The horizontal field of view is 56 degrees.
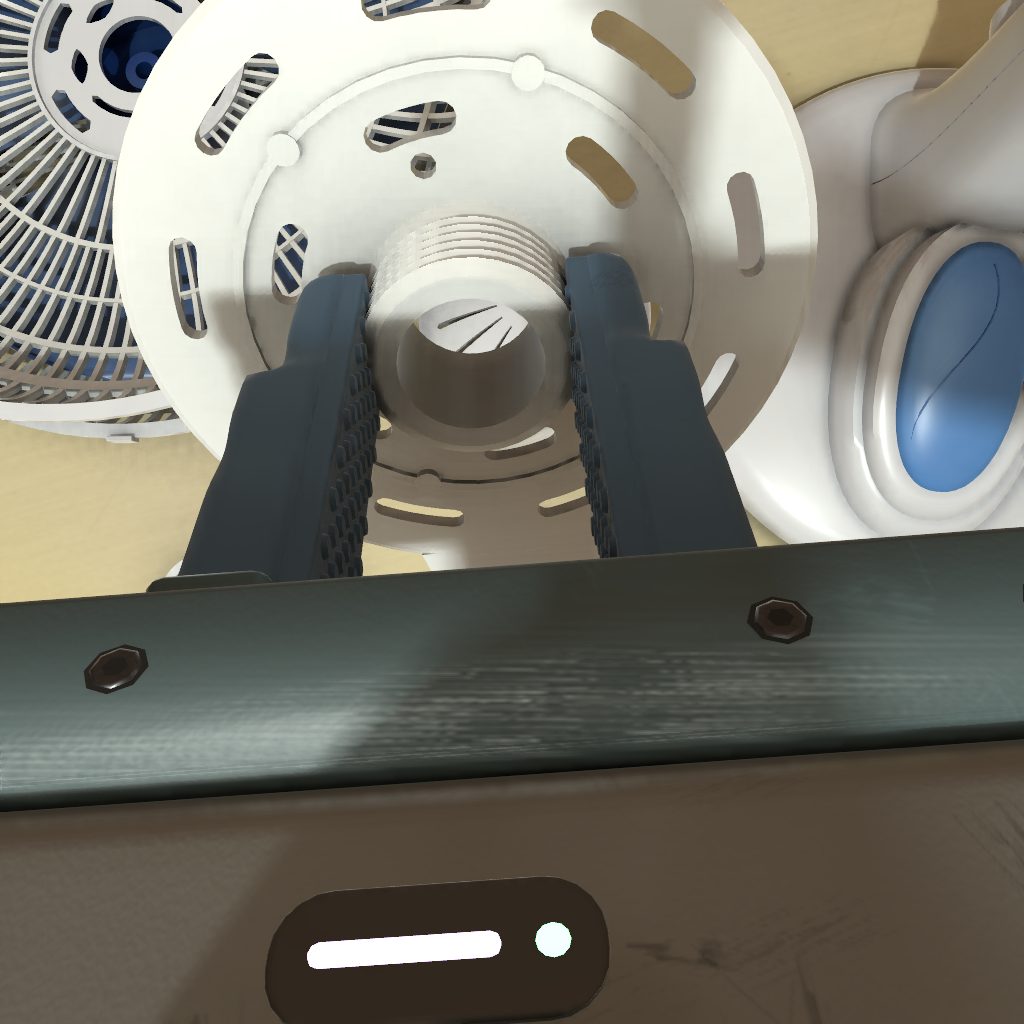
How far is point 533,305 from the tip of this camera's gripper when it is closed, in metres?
0.021

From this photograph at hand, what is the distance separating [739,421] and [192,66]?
110mm

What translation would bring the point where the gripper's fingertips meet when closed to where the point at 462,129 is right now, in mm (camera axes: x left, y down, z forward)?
(1, -26, -14)

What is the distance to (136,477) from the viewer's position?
1.684 feet

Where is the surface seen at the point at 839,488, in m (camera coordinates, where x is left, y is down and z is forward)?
(-0.161, -0.012, 0.474)

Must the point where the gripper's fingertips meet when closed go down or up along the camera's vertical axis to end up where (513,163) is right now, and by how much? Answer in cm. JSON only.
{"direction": "up", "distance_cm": 2.2}

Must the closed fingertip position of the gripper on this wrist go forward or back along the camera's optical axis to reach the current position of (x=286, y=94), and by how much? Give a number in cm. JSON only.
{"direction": "back", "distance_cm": 1.8}

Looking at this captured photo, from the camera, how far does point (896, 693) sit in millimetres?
67

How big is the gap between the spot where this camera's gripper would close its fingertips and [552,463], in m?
0.038

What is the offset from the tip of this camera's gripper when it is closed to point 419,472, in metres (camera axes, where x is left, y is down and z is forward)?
(0.011, 0.025, 0.026)

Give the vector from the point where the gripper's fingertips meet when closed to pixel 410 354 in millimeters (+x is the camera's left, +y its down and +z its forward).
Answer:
(10, 6, 1)

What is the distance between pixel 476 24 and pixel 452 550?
0.100 meters

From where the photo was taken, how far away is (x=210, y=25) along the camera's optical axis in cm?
13.6

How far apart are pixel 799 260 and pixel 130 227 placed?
11.0 cm

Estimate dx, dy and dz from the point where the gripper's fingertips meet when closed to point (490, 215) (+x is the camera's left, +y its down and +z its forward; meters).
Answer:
(-0.003, -0.015, -0.007)

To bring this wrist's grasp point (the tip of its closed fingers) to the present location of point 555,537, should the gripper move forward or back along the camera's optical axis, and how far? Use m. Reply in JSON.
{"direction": "forward", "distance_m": 0.038}

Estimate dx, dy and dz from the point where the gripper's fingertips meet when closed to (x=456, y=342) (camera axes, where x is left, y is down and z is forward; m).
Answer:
(0.016, -0.037, 0.235)

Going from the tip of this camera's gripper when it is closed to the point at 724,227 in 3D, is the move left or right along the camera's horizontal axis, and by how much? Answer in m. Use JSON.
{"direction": "right", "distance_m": 0.042}

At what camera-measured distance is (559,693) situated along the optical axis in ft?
0.225

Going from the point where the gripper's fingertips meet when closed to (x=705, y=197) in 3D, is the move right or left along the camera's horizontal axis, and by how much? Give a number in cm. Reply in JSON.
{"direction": "right", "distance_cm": 3.8}
